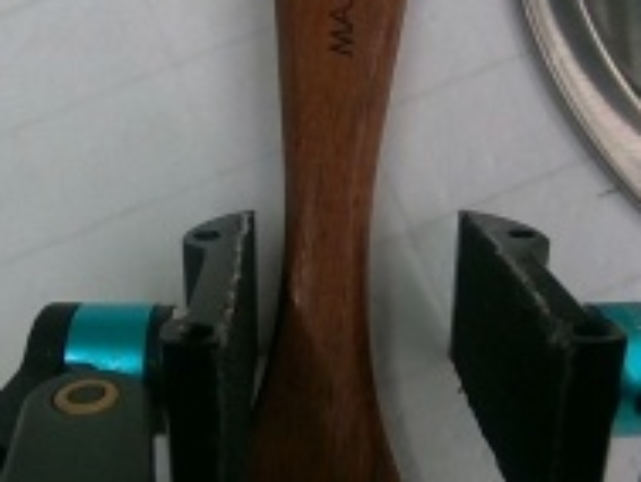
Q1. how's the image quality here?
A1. The image is soft and low in detail, with fairly dim, muted lighting.

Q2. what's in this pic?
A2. It shows a gripper's open black jaws on either side of a brown wooden handle, with part of a shiny curved metal rim at the top right.

Q3. what is distance of the point at (344, 96) to the camera
A3. approximately 10.3 cm

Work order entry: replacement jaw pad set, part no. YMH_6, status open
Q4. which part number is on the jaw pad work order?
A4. The part number is YMH_6.

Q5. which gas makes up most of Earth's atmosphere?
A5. Nitrogen

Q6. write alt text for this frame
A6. A brown wooden handle sits between two black gripper jaws on a pale surface.

